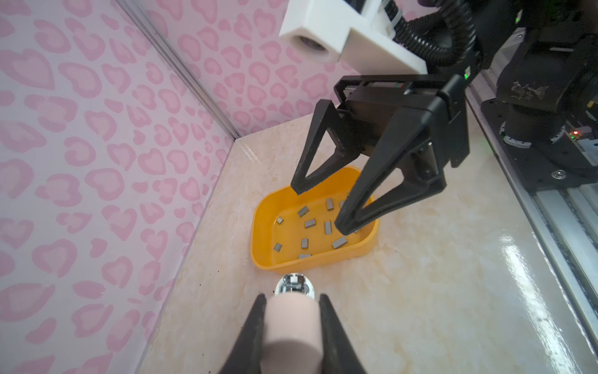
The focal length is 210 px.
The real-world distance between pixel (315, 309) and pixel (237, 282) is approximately 43.0 cm.
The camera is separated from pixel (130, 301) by 48.9 cm.
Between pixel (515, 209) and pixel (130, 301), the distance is 76.2 cm.
